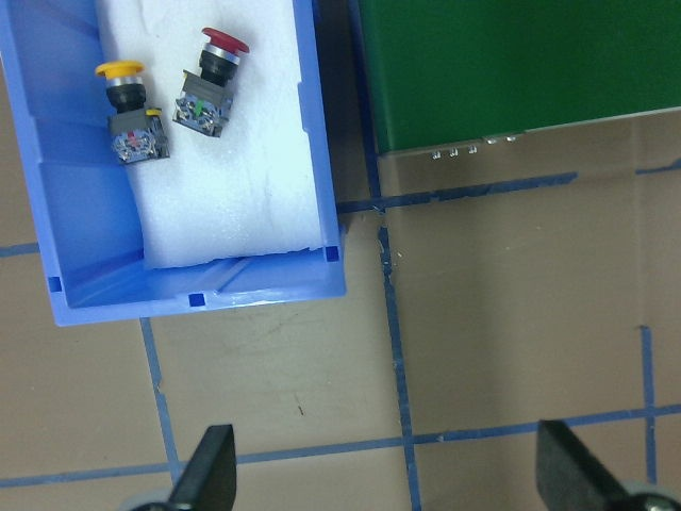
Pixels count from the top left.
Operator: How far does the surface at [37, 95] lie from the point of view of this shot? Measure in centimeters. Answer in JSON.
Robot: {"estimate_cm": 33.3}
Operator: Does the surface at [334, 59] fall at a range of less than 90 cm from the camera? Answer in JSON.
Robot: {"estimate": true}
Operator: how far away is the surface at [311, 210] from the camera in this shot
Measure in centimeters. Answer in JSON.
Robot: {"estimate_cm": 43.1}
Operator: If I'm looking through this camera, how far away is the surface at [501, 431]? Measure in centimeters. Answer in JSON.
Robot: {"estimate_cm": 49.3}
